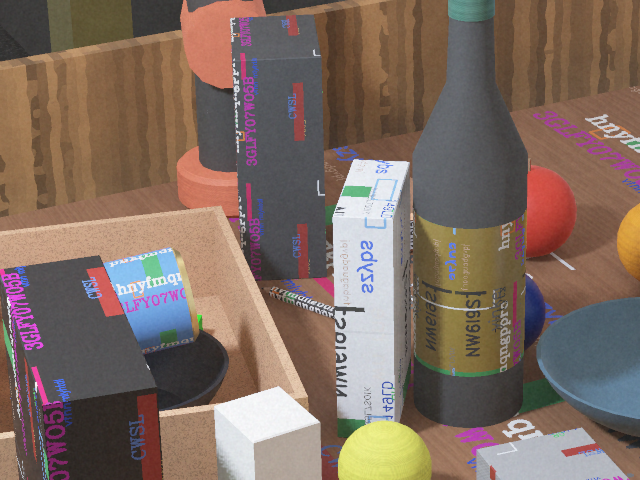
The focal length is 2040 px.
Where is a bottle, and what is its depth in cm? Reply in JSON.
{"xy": [469, 238], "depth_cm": 132.9}
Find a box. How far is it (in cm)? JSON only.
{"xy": [372, 294], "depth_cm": 133.2}
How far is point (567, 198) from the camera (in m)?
1.598
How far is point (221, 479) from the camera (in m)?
1.077
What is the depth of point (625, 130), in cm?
185.7
